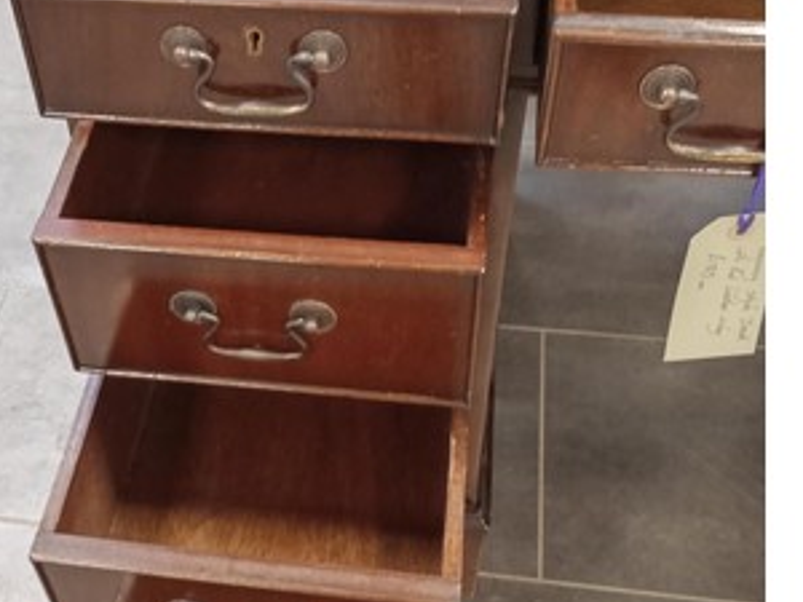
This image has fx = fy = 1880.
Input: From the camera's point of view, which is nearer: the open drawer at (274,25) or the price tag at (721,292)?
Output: open drawer
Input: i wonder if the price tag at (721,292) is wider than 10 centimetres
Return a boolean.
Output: false
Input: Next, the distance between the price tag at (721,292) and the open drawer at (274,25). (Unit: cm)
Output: 37.9
